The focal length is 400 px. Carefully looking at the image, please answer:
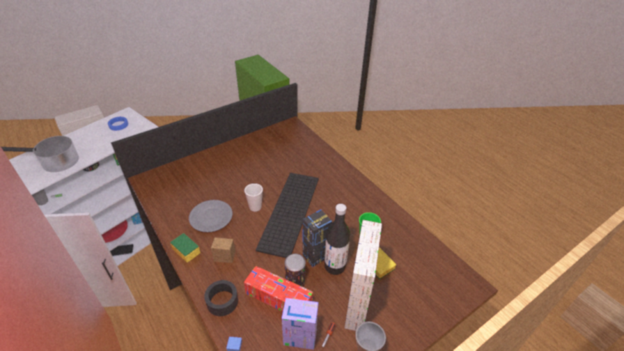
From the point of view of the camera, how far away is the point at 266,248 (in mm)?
1438

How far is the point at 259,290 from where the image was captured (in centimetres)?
126.0

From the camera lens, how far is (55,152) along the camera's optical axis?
2.023 meters

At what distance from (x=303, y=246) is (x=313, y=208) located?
0.815 ft

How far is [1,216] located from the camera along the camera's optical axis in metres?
1.009

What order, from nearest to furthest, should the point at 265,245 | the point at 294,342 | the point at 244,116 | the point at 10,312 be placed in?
the point at 10,312 < the point at 294,342 < the point at 265,245 < the point at 244,116

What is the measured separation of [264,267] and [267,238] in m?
0.117

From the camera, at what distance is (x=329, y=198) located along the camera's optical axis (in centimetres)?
165.3

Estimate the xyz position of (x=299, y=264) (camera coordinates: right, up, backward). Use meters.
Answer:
(-0.041, -0.282, -1.265)

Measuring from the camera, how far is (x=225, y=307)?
4.045 feet

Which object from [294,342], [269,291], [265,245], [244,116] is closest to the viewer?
[294,342]

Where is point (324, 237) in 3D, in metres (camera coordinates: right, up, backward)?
(0.041, -0.208, -1.331)

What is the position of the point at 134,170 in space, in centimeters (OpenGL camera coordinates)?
(-76.3, 2.2, -171.6)

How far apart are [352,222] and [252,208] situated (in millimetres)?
400

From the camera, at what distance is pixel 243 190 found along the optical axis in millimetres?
1678

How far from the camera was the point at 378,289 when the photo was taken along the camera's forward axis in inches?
52.88

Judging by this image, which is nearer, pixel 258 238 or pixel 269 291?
pixel 269 291

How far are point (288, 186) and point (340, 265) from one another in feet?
1.507

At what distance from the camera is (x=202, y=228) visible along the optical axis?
1508 millimetres

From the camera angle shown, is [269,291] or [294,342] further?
[269,291]

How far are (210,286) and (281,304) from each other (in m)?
0.238

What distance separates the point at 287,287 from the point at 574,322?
1.813 m

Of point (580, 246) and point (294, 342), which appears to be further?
point (294, 342)
